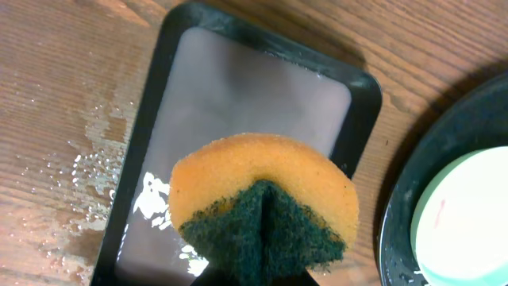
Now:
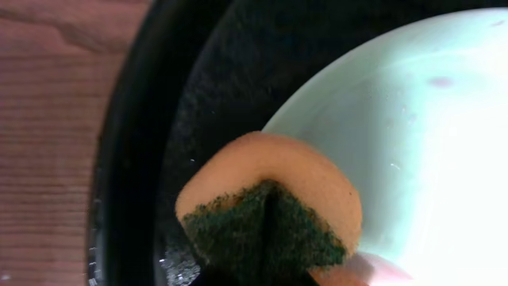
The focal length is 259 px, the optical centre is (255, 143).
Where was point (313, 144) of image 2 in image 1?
[451, 163]
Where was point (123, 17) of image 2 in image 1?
[410, 99]
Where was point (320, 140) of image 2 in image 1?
[453, 162]
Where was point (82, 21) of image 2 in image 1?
[397, 96]
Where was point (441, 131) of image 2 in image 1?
[487, 169]
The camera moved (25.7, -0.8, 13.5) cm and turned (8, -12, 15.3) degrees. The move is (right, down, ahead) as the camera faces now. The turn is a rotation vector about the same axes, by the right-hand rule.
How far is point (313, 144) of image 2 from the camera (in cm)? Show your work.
In image 1: (451, 163)
Lens distortion: small
Corrected for the turn = (451, 163) rotated by (-8, 12, -15.3) degrees = (559, 135)
Disparity in x = 559 - 313 = 246 px
Pixels from centre = 559 - 255 = 304 px
Depth = (focal length * move right - pixels from centre * move ahead) / disparity = (259 * 25.7 - 304 * 13.5) / 246 = (6656.3 - 4104) / 246 = 2552.3 / 246 = 10.4 cm
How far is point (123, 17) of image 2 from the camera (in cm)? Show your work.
In image 1: (410, 99)
Lens distortion: small
Corrected for the turn = (410, 99) rotated by (-8, 12, -15.3) degrees = (473, 79)
Disparity in x = 473 - 123 = 350 px
Pixels from centre = 473 - 255 = 218 px
Depth = (focal length * move right - pixels from centre * move ahead) / disparity = (259 * 25.7 - 218 * 13.5) / 350 = (6656.3 - 2943) / 350 = 3713.3 / 350 = 10.6 cm
